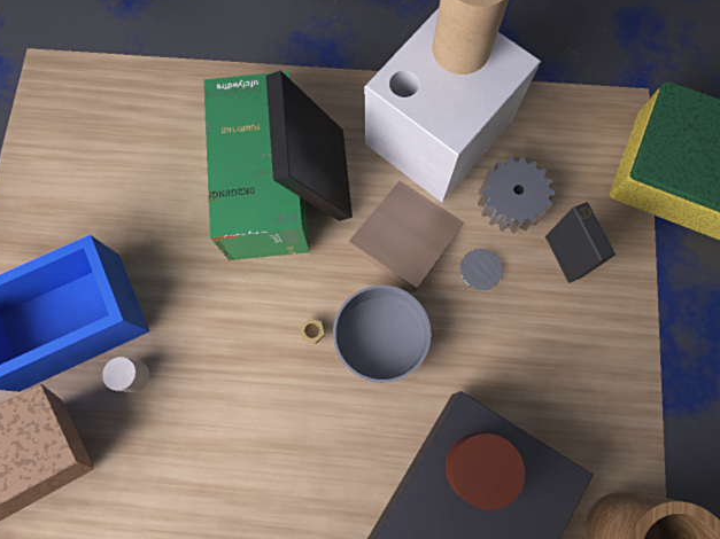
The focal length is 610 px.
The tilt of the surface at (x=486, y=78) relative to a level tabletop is 0 degrees.
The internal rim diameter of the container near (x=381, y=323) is 0.05 meters.
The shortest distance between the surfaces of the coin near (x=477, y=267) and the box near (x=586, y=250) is 0.03 meters.
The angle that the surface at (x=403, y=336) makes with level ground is 0 degrees.
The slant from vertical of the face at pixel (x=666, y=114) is 90 degrees.
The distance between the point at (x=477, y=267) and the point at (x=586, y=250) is 0.06 meters.
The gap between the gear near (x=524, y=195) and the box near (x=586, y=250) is 0.01 meters.
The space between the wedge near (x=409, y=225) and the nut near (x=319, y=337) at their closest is 0.05 meters.
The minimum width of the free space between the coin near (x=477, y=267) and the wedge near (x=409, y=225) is 0.01 meters.
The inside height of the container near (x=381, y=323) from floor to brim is 0.02 meters.
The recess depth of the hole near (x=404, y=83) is 0.02 meters.
